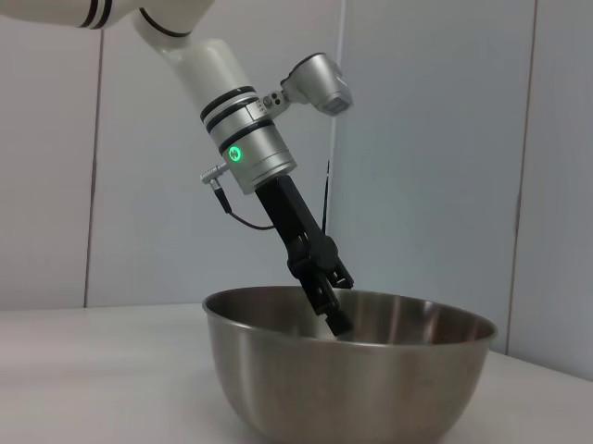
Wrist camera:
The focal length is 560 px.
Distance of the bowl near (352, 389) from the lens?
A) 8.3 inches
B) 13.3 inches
B
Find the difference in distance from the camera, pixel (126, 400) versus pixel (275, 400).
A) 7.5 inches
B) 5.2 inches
B
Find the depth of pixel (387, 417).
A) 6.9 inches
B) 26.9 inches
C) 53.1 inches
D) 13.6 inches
D
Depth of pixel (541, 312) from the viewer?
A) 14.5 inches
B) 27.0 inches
B
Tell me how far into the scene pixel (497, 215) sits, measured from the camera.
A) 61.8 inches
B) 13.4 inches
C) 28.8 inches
C
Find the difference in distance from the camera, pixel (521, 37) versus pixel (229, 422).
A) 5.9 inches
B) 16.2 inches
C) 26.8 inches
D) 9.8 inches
D
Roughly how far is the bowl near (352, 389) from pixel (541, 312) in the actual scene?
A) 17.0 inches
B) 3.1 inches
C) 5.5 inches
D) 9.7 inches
A
